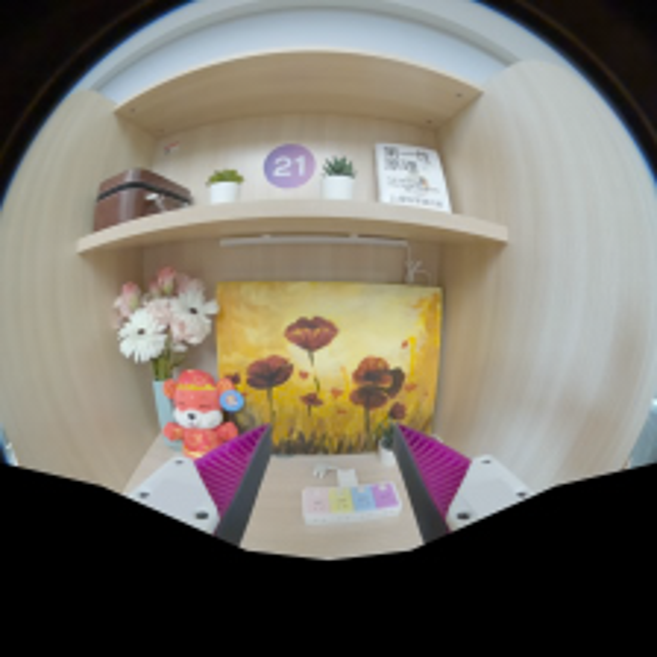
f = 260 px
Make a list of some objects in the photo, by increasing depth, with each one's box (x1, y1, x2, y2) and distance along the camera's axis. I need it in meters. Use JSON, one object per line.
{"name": "small potted plant", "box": [205, 170, 243, 202], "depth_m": 0.346}
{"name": "small potted plant", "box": [323, 155, 355, 199], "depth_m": 0.352}
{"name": "pastel pill organizer", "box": [302, 481, 402, 525], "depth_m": 0.383}
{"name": "pink and white flower bouquet", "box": [114, 267, 220, 381], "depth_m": 0.414}
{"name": "red plush toy", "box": [164, 370, 241, 458], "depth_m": 0.455}
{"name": "white book", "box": [375, 144, 452, 211], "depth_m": 0.459}
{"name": "light blue vase", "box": [153, 381, 182, 452], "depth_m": 0.474}
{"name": "round purple sign", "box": [264, 144, 314, 188], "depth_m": 0.489}
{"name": "small potted plant", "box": [375, 402, 405, 466], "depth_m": 0.533}
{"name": "poppy flower painting", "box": [217, 282, 443, 455], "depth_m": 0.538}

